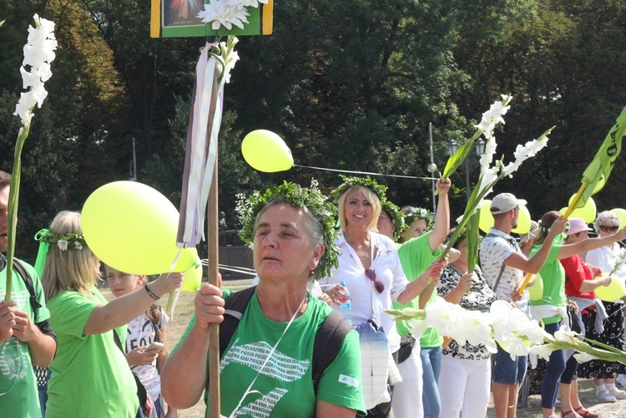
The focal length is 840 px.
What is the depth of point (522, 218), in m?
8.016
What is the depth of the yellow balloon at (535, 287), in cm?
739.3
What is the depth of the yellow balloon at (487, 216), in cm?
761.3
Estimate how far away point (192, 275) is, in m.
5.121
